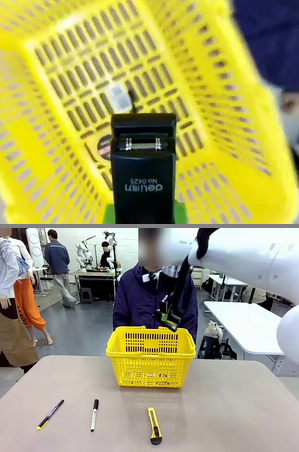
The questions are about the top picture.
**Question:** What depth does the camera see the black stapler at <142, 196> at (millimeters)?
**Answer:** 114

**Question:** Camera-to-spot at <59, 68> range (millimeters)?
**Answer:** 354

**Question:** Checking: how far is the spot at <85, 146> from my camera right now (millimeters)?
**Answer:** 363

